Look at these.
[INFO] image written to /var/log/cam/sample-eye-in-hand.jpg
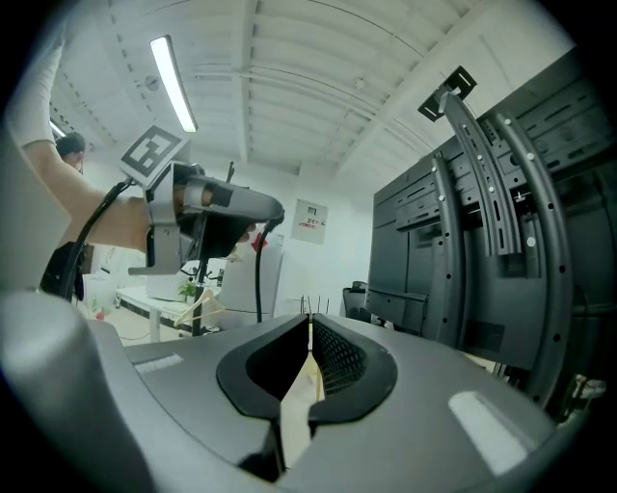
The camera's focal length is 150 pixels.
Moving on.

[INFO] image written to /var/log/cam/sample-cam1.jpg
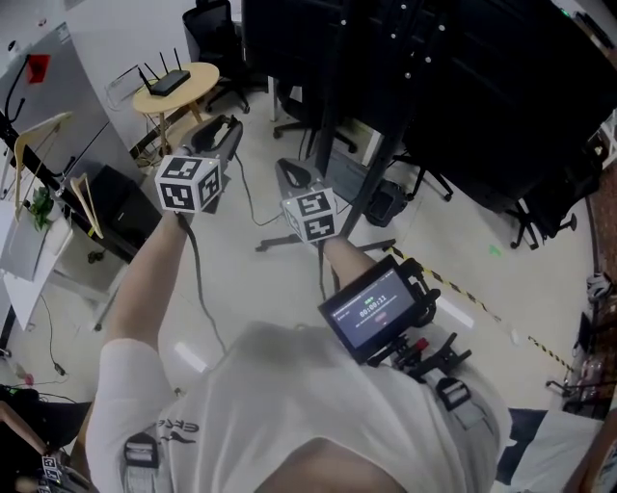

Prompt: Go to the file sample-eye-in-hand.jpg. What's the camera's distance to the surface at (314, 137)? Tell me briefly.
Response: From the lens, the surface at (314, 137) is about 1.75 metres away.

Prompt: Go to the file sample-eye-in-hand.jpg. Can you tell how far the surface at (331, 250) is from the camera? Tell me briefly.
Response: From the lens, the surface at (331, 250) is about 2.05 metres away.

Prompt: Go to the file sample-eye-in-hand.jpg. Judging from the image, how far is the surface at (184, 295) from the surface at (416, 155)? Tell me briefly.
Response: Going straight from the surface at (184, 295) to the surface at (416, 155) covers 3.02 metres.

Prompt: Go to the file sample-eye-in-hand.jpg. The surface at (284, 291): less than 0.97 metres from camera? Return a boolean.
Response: False

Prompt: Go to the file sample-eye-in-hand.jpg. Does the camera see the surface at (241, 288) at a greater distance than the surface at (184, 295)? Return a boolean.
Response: True

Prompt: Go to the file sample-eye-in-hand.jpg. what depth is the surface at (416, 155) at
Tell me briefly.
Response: The z-distance from the camera to the surface at (416, 155) is 1.61 metres.

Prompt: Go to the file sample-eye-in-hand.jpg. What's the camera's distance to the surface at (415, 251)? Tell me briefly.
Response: The depth of the surface at (415, 251) is 0.47 metres.

